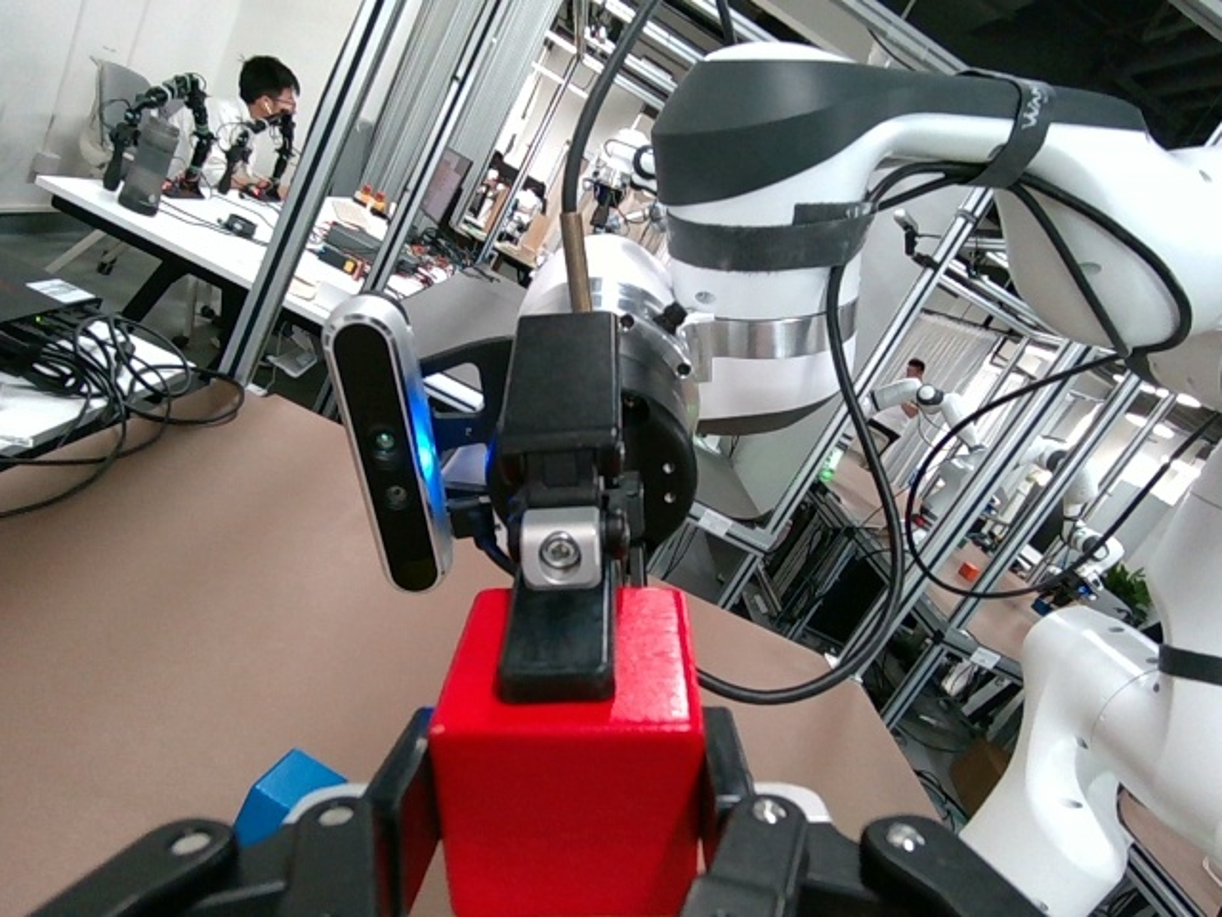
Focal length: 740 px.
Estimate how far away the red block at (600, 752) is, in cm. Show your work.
Real size: about 4.7 cm
Edge pixels: (432, 754), (703, 751)
Size in the image = sqrt((703 - 432)^2 + (754 - 751)^2) = 271 px
Distance = focal length * real size / size in the image = 740 * 4.7 / 271 = 12.8 cm
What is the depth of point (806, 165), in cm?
30.1
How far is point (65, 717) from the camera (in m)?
0.526
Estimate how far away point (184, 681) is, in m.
0.605
